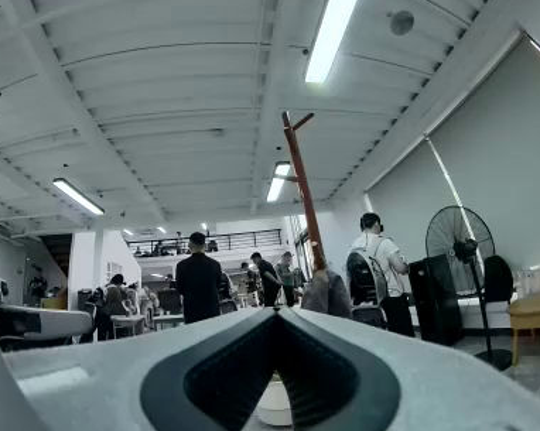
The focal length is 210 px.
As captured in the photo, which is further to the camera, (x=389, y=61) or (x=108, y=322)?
(x=108, y=322)

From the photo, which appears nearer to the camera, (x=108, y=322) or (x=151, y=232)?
(x=108, y=322)

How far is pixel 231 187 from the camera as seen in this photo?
370.7 centimetres

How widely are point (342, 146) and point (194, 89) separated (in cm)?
217.6

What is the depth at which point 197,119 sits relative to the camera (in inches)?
84.94

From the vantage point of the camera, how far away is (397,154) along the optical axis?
2.700 m

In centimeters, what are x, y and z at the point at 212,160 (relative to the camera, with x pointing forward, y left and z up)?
(291.3, 81.4, 77.4)

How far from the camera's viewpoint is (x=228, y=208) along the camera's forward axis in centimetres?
440.6

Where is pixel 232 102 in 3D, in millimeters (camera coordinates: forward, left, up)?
(2023, 396, 1162)

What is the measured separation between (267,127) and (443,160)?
224.2cm

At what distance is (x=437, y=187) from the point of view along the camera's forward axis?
232.4cm

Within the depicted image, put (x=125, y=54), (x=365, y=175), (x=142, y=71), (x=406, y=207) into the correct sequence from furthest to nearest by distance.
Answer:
(x=365, y=175) > (x=406, y=207) > (x=142, y=71) > (x=125, y=54)

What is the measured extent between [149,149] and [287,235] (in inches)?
129.60

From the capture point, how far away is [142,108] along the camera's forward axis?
6.093 feet

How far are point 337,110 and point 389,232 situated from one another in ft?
7.296

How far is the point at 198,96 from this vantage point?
1884 millimetres

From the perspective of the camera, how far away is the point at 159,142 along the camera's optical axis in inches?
93.27

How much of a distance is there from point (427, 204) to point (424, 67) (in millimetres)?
1758

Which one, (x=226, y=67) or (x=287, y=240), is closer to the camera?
(x=226, y=67)

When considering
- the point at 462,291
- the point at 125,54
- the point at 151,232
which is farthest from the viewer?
the point at 151,232

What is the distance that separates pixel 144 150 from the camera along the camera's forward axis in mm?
2462

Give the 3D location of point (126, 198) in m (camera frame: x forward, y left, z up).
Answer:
(3.436, 2.565, 0.282)

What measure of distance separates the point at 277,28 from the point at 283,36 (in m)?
0.069
